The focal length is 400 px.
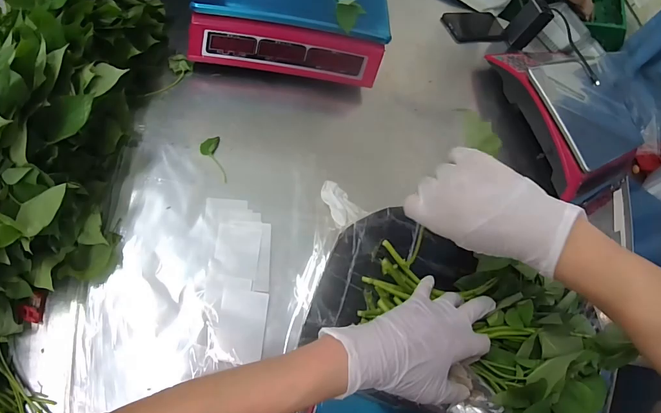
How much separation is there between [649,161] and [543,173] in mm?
385

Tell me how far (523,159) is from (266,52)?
506 mm

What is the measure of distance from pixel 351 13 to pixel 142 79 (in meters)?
0.323

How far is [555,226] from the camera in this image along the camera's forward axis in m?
0.238

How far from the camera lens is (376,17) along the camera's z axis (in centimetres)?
54.2

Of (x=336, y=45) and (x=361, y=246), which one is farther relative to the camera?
(x=336, y=45)

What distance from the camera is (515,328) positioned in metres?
0.341

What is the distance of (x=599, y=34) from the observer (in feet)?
2.959

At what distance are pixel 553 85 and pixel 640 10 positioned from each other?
2.526ft

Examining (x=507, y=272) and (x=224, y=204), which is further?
(x=224, y=204)

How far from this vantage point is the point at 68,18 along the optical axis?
37.0 cm

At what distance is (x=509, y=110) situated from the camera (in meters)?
0.690

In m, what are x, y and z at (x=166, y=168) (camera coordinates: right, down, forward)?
(-0.218, -0.048, 0.494)

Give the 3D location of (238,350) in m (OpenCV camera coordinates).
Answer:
(-0.105, 0.163, 0.420)

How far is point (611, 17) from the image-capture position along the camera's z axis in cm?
100.3

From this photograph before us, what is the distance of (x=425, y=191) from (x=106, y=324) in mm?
379

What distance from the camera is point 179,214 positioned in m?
0.477

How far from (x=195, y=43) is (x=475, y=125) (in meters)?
0.407

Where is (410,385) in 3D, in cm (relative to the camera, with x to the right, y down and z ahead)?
(6.1, 13.8, 28.0)

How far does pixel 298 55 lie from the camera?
549 millimetres
